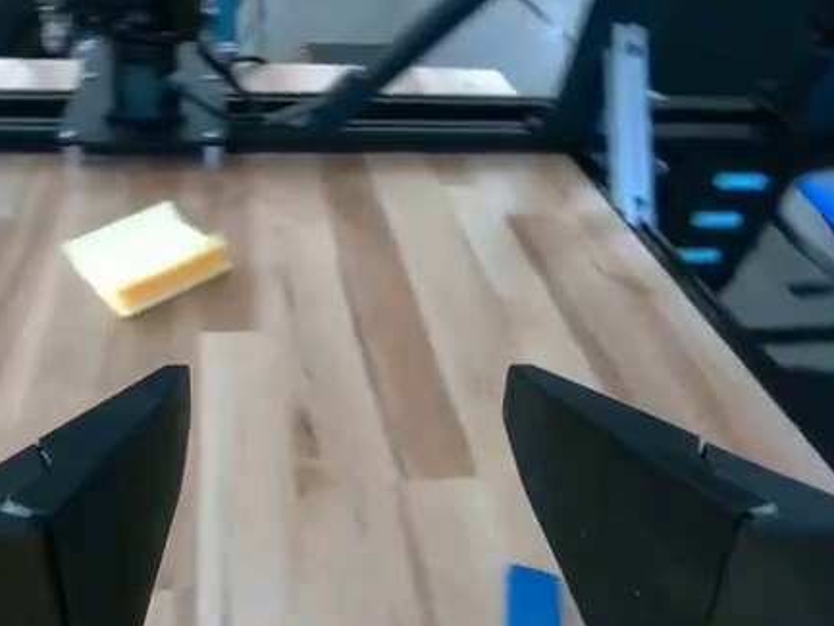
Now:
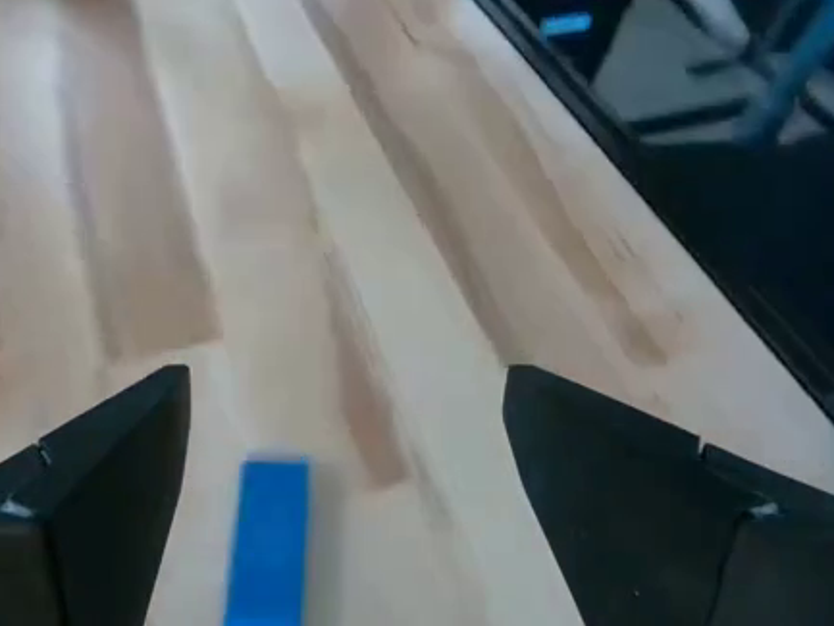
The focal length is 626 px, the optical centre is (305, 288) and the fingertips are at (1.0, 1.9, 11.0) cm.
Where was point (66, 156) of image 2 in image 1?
[351, 322]
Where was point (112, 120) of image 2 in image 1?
[381, 301]
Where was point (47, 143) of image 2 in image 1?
[336, 309]
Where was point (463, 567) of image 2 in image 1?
out of view
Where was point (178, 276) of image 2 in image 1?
[441, 426]
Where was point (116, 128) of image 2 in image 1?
[384, 308]
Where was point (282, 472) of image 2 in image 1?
[538, 584]
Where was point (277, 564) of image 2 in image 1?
out of view
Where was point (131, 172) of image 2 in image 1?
[400, 343]
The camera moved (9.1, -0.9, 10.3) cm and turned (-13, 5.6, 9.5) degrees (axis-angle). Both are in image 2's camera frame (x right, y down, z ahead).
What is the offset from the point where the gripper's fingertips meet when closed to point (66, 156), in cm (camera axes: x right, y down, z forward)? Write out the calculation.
Match in image 1: (351, 322)
Lens distortion: small
With the camera's turn undone = (351, 322) rotated by (13, -5.6, -9.5) degrees = (283, 176)
Parallax in x = 283 - 66 = 217 px
Pixels from centre = 283 - 305 = -22 px
Depth = (focal length × move right - pixels from centre × move ahead) / parallax = (626 × 9.1 - (-22) × 10.3) / 217 = (5696.6 - (-226.6)) / 217 = 5923.2 / 217 = 27.3 cm
Right of the camera = (x - centre x) × depth / focal length = (66 - 305) × 27.3 / 626 = -10.4 cm
Down from the camera = (y - centre y) × depth / focal length = (156 - 288) × 27.3 / 626 = -5.8 cm
Offset = (right, down, depth) - fingertips = (-10.4, -5.8, 27.3) - (1.0, 1.9, 11.0) = (-11.4, -7.7, 16.3) cm
Between the fingers? no
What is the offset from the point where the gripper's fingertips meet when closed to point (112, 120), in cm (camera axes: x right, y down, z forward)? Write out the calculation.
Match in image 1: (381, 301)
Lens distortion: small
With the camera's turn undone = (381, 301) rotated by (13, -5.6, -9.5) degrees = (310, 150)
Parallax in x = 310 - 112 = 198 px
Pixels from centre = 310 - 305 = 5 px
Depth = (focal length × move right - pixels from centre × move ahead) / parallax = (626 × 9.1 - 5 × 10.3) / 198 = (5696.6 - 51.5) / 198 = 5645.1 / 198 = 28.5 cm
Right of the camera = (x - centre x) × depth / focal length = (112 - 305) × 28.5 / 626 = -8.8 cm
Down from the camera = (y - centre y) × depth / focal length = (120 - 288) × 28.5 / 626 = -7.6 cm
Offset = (right, down, depth) - fingertips = (-8.8, -7.6, 28.5) - (1.0, 1.9, 11.0) = (-9.8, -9.5, 17.5) cm
Between the fingers? no
